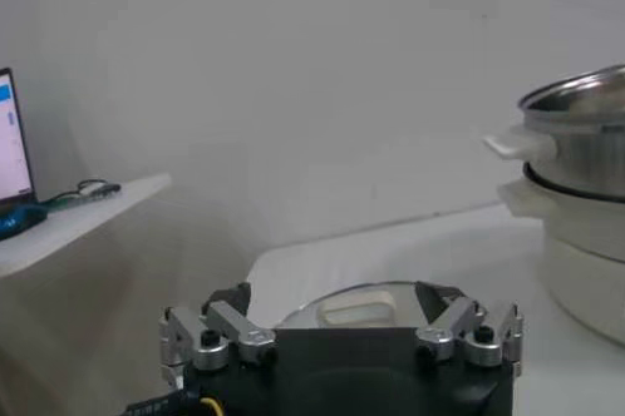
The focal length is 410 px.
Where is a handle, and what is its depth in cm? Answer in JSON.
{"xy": [525, 144], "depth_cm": 37.5}
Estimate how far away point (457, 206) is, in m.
0.76
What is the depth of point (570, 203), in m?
0.36
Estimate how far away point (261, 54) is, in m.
0.73
